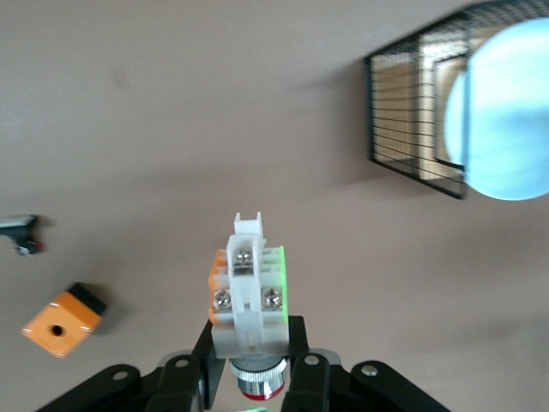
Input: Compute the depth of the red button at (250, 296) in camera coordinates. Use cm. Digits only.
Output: 12.4
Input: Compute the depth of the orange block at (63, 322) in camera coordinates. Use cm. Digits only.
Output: 50.6
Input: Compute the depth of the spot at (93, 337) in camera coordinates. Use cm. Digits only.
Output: 59.4
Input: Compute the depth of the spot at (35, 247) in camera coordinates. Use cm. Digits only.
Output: 52.6
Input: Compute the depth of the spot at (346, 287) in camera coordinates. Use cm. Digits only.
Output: 60.1
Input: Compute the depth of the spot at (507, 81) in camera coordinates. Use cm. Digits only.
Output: 34.8
